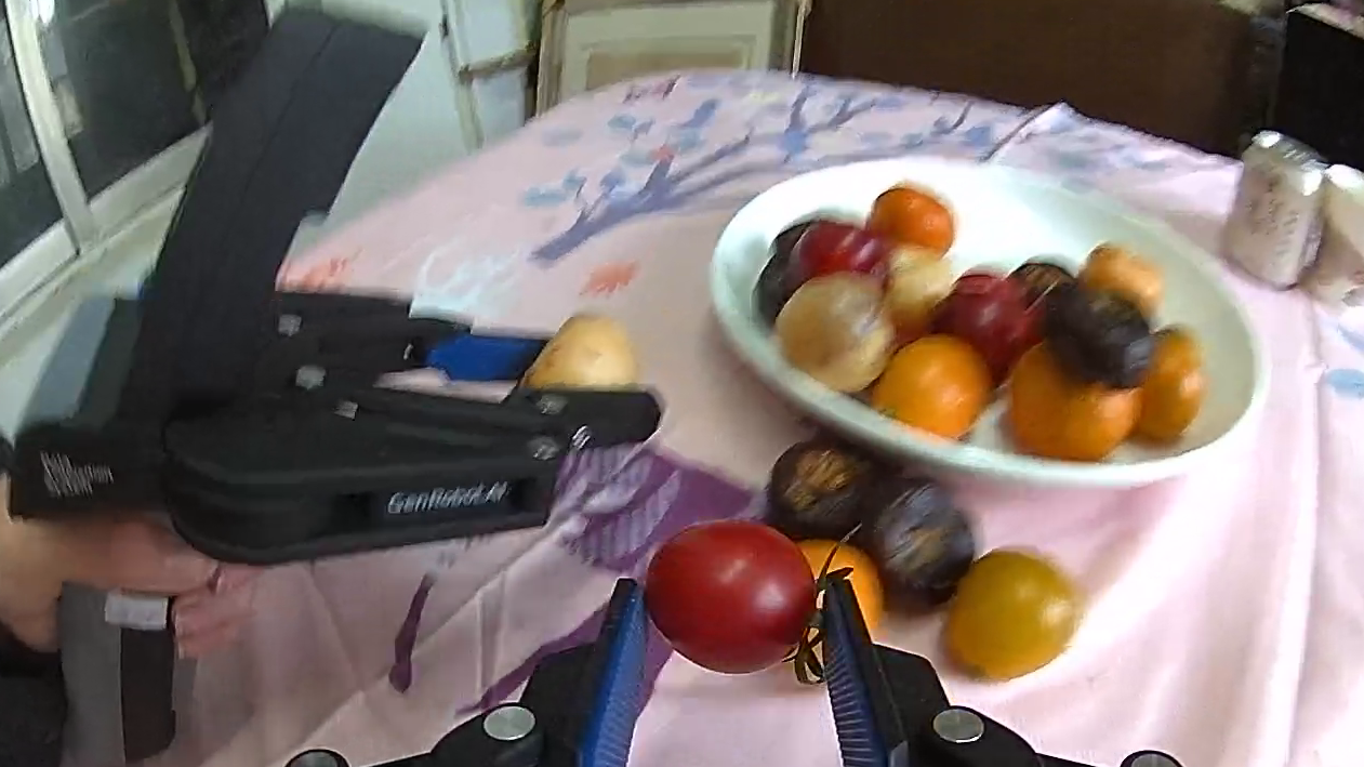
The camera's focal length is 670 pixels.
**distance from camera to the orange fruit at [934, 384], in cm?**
roughly 21.3 centimetres

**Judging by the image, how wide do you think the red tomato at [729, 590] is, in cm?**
roughly 3.2 centimetres

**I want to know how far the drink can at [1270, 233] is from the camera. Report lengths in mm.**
roughly 306 millimetres

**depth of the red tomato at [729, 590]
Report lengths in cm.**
roughly 11.9 centimetres

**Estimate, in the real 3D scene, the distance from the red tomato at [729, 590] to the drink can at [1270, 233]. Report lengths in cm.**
roughly 41.6 centimetres

